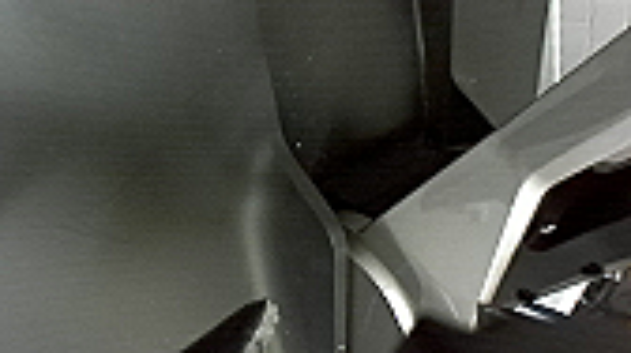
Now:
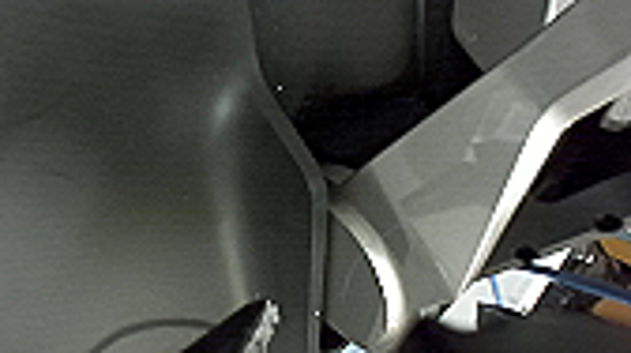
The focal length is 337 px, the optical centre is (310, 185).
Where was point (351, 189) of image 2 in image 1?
[367, 237]
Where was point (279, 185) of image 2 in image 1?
[303, 237]
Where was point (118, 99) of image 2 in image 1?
[170, 176]
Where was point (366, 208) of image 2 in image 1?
[380, 254]
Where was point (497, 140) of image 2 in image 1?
[489, 201]
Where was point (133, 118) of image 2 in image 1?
[182, 189]
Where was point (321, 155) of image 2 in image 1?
[336, 203]
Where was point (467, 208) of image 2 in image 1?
[468, 256]
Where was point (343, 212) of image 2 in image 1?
[361, 256]
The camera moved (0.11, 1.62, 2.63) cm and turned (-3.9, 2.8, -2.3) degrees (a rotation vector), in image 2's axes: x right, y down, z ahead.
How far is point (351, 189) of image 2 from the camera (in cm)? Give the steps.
Same point in image 1: (367, 237)
Lens distortion: small
Corrected for the turn = (367, 237) rotated by (3.9, -2.8, 2.3) degrees = (348, 215)
Parallax in y = 215 - 189 = 26 px
Pixels from centre = 215 - 185 = 30 px
Depth = (focal length × move down - pixels from centre × move ahead) / parallax = (337 × 1.62 - 30 × 2.63) / 26 = (545.94 - 78.9) / 26 = 467.04 / 26 = 18.0 cm
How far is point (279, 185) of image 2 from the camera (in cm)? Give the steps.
Same point in image 1: (303, 237)
Lens distortion: small
Corrected for the turn = (303, 237) rotated by (3.9, -2.8, 2.3) degrees = (285, 213)
Parallax in y = 213 - 185 = 28 px
Pixels from centre = 213 - 185 = 28 px
Depth = (focal length × move down - pixels from centre × move ahead) / parallax = (337 × 1.62 - 28 × 2.63) / 28 = (545.94 - 73.64) / 28 = 472.3 / 28 = 16.9 cm
